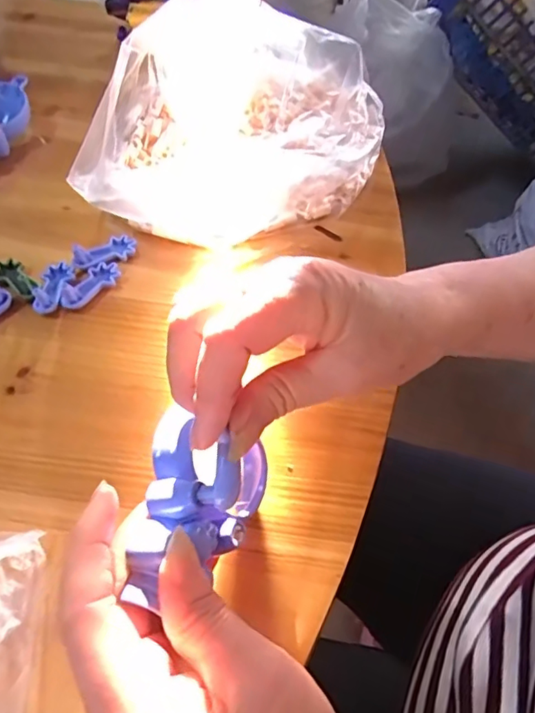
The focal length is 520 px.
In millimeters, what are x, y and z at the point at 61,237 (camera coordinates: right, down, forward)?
(-139, -81, 358)

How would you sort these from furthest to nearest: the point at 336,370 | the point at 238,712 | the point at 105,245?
the point at 105,245
the point at 336,370
the point at 238,712

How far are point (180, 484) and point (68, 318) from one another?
159mm

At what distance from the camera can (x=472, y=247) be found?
4.937ft

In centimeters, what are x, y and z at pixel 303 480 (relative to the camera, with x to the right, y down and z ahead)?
(1.8, 6.1, 26.0)

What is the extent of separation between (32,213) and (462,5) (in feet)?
3.950

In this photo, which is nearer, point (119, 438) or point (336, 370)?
point (336, 370)

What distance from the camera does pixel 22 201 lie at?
380mm

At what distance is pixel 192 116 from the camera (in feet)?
1.325

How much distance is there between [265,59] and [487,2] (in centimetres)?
102.4

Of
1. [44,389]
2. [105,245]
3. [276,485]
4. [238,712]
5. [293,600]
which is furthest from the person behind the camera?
[105,245]

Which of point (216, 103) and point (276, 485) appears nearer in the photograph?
point (276, 485)

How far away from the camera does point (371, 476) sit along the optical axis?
0.260 metres

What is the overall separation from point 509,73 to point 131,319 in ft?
4.396

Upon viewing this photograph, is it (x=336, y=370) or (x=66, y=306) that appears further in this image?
(x=66, y=306)

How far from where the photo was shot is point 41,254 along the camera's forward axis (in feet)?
1.138

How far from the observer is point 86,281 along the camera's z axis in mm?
329

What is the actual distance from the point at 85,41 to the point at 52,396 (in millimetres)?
434

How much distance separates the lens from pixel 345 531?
0.246 metres

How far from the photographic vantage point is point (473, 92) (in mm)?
1331

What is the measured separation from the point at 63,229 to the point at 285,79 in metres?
0.217

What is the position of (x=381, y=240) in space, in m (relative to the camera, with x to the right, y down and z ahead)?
(0.079, -0.080, 0.350)

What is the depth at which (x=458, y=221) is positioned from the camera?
146.8cm
